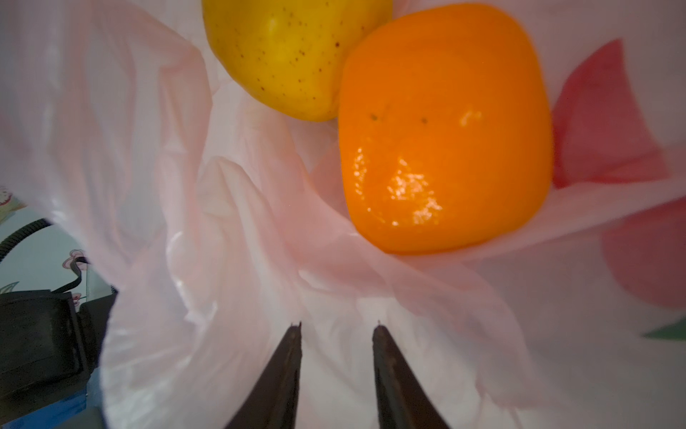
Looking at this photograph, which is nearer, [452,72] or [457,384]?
[452,72]

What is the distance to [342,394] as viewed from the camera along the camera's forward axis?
14.6cm

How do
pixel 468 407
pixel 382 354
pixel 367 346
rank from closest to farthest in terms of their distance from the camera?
pixel 382 354
pixel 468 407
pixel 367 346

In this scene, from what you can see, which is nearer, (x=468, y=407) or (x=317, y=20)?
(x=317, y=20)

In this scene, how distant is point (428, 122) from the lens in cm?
6.2

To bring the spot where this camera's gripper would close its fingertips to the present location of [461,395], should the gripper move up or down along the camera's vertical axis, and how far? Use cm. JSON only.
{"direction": "down", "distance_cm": 3.3}

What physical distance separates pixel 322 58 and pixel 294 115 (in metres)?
0.03

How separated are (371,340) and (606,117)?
13.3 cm

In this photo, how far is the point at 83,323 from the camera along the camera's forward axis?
8.72 inches

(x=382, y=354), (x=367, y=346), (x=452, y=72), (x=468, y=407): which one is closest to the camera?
(x=452, y=72)

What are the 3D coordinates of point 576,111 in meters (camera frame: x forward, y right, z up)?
(0.085, 0.086, 0.031)

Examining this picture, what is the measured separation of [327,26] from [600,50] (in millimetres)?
93

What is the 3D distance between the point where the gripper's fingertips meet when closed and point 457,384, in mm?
67

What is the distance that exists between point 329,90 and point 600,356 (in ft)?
0.45

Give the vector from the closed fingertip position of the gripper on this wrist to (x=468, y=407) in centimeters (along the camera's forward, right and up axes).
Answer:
(1.6, 6.1, -3.6)

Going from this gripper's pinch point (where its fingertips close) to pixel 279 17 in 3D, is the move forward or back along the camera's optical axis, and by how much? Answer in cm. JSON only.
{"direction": "back", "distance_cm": 2.1}

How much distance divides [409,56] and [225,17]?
6.2 cm

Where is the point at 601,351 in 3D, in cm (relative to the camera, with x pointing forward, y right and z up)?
(8.9, 9.9, -5.0)

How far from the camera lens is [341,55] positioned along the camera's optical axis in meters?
0.08

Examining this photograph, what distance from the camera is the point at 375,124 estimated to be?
71mm

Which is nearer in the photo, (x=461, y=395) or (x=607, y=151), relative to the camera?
(x=607, y=151)

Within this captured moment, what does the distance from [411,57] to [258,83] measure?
0.06m

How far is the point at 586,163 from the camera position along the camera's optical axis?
84 mm

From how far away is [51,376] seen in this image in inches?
7.73

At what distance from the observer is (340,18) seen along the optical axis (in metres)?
0.07

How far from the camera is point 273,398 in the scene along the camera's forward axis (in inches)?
2.55

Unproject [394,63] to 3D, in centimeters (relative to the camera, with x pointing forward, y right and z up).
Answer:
(6.4, 1.6, 3.5)
